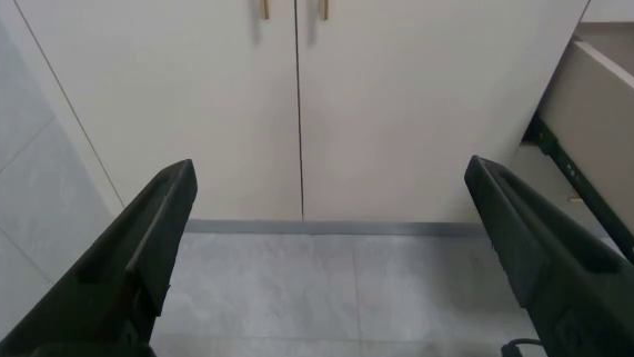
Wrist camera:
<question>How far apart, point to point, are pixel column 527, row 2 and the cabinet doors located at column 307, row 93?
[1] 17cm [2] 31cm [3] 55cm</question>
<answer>2</answer>
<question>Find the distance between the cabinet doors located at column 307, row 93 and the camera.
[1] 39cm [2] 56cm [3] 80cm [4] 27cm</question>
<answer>2</answer>
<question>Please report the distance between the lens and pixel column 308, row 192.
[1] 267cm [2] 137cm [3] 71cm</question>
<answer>3</answer>
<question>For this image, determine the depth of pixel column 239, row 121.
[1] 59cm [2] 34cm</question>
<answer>1</answer>
